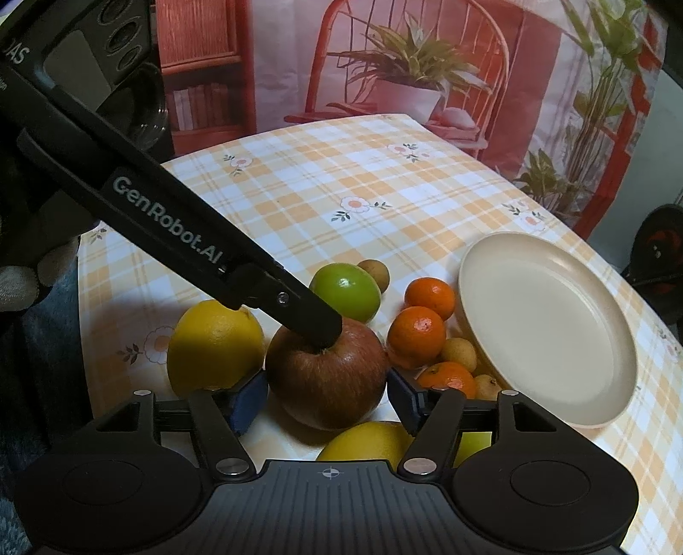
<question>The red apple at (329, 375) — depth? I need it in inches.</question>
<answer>about 4.8 inches</answer>
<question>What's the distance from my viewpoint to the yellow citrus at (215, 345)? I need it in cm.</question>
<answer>about 15.2 centimetres</answer>
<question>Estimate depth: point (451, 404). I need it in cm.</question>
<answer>about 8.6 centimetres</answer>
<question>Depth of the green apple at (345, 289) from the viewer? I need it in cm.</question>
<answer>about 19.2 centimetres</answer>
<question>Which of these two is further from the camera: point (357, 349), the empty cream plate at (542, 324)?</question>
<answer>the empty cream plate at (542, 324)</answer>
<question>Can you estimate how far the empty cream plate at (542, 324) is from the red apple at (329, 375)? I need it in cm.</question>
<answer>about 21.0 centimetres</answer>
